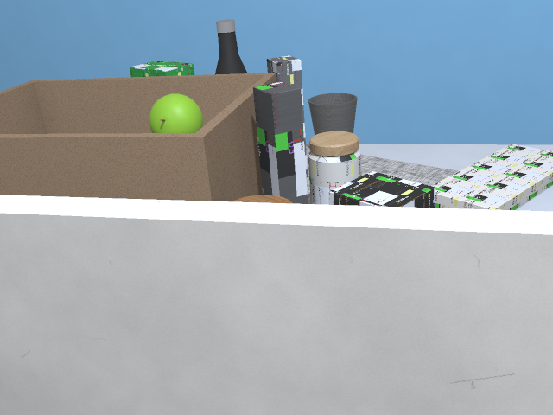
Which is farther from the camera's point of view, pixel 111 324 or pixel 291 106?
pixel 291 106

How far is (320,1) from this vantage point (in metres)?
1.183

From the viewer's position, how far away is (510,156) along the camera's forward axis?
2.804ft

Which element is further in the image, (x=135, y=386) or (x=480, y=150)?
(x=480, y=150)

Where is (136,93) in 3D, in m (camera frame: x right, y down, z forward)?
(-0.211, -0.171, 0.864)

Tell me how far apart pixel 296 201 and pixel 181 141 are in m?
0.183

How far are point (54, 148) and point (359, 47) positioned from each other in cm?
77.9

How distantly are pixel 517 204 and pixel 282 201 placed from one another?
1.116 ft

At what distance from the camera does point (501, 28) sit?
1122mm

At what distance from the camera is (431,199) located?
1.706ft

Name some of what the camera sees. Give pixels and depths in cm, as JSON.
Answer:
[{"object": "box", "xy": [281, 141], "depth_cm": 64.8}]

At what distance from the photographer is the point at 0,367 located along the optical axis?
11.95 inches

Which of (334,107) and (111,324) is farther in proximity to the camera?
(334,107)

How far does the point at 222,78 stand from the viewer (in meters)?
0.822

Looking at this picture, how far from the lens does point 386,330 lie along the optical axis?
23.5 centimetres

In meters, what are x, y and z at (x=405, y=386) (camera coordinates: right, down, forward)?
(0.055, 0.076, 0.244)

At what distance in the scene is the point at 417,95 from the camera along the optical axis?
121.4cm

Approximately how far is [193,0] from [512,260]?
3.837ft
